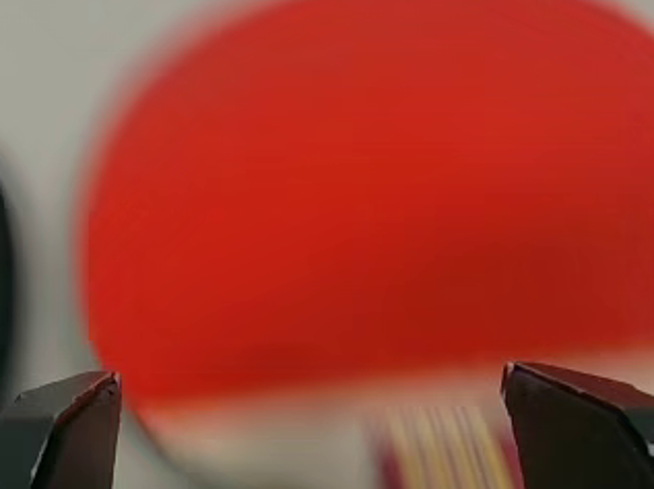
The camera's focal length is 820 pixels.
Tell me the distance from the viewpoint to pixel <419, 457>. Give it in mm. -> 137 millimetres.
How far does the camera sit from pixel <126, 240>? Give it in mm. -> 175 millimetres.
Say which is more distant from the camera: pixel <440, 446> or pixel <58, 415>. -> Pixel <440, 446>.
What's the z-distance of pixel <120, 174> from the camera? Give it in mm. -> 186 millimetres.
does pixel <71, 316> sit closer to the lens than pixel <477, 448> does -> No.
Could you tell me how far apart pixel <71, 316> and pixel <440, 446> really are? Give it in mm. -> 85 millimetres.
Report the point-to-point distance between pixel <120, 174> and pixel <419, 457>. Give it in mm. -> 95 millimetres.
